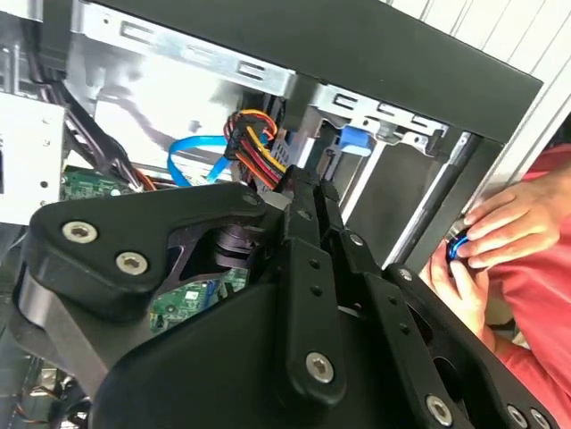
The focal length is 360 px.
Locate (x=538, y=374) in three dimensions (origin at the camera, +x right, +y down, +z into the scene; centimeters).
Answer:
(46.3, 29.3, 63.6)

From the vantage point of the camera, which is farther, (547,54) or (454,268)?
(454,268)

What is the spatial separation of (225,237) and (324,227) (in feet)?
0.128

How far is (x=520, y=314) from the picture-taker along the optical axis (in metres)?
0.660

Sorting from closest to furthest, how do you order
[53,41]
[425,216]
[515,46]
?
[53,41]
[425,216]
[515,46]

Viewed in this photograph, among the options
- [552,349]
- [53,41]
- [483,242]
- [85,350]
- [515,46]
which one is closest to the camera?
[85,350]

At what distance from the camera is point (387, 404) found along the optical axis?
0.069m

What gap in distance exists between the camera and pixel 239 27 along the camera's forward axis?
135 mm

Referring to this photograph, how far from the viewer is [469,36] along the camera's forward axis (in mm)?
346

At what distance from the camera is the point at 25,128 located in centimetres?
14.2

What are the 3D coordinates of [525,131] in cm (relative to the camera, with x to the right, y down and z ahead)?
(29.9, -10.1, 43.4)

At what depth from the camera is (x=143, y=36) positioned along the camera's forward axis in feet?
0.427

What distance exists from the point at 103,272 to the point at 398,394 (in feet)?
0.197

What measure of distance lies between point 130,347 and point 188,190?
47 mm

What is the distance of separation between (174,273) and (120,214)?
24 millimetres

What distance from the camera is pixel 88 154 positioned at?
220mm

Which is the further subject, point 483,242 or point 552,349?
point 552,349

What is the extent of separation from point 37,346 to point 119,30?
0.109 m

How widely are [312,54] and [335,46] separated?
0.010 meters

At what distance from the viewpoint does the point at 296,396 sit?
5.7 cm

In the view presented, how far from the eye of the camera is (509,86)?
17.9cm

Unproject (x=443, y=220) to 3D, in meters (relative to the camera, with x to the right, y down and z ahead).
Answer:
(0.099, 0.005, 0.219)
